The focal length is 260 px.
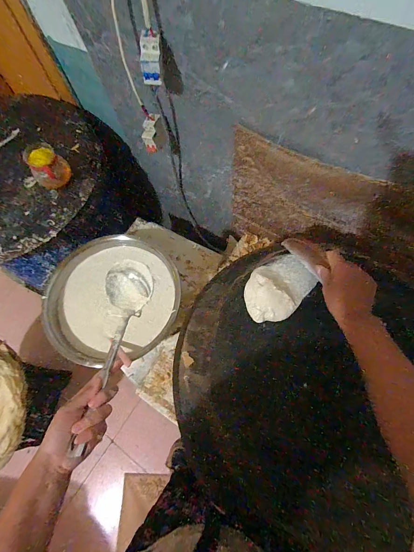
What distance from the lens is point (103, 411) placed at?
16.16 inches

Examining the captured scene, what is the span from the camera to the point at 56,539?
1.015 metres

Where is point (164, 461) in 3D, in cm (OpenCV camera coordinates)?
(-19.8, 86.2, 122.4)

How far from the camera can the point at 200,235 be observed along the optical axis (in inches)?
43.71

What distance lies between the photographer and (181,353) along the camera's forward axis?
1.709ft

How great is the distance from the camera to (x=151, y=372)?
794 mm

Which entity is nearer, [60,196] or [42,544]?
[42,544]

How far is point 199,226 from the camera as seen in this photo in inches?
42.97

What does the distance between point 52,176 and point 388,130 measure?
31.27 inches

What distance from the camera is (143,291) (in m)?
0.578

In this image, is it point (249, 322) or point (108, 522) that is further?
point (108, 522)

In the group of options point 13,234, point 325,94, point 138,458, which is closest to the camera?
point 325,94

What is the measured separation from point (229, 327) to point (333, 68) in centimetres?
46.4

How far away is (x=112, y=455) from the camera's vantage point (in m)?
1.168

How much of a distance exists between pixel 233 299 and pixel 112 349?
255 mm

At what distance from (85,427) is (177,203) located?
832 mm

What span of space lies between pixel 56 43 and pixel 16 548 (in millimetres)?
1130

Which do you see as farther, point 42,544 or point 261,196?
point 261,196

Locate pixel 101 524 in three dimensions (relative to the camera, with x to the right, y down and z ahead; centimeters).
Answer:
(-43.5, 102.4, 108.6)

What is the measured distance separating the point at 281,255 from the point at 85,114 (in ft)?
2.552

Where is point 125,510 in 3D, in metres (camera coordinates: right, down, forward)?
(-0.346, 0.997, 1.120)

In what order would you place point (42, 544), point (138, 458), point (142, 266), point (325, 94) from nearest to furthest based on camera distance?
point (42, 544), point (325, 94), point (142, 266), point (138, 458)

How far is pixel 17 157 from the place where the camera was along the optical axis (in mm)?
772
